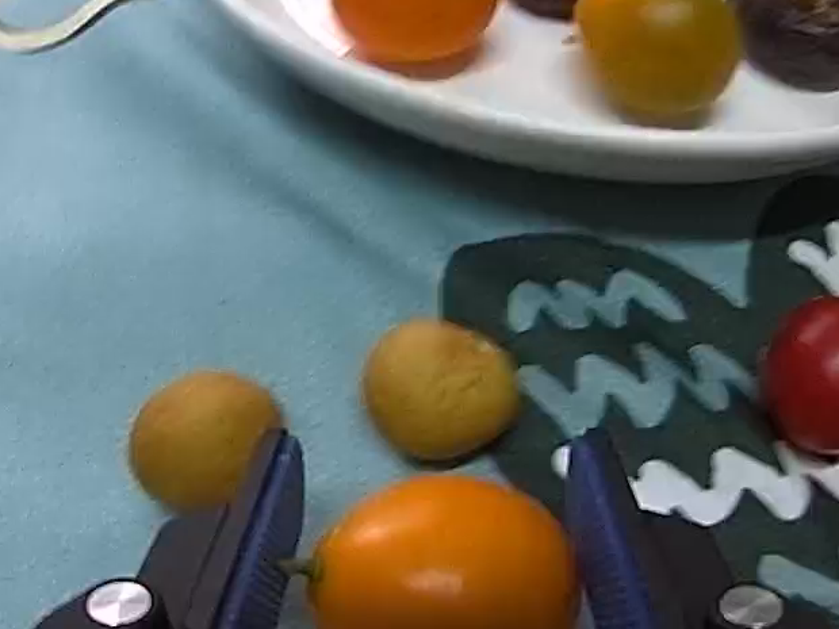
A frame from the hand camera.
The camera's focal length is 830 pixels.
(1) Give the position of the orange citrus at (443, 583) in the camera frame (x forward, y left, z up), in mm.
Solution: 94, -1, -42
